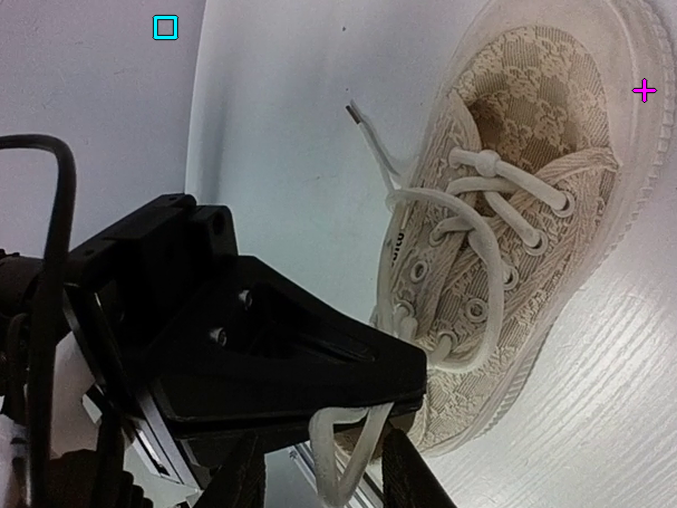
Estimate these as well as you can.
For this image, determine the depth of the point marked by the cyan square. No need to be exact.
45 cm.
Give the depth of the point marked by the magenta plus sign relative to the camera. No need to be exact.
9 cm.
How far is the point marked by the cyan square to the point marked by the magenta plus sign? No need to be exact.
57 cm.
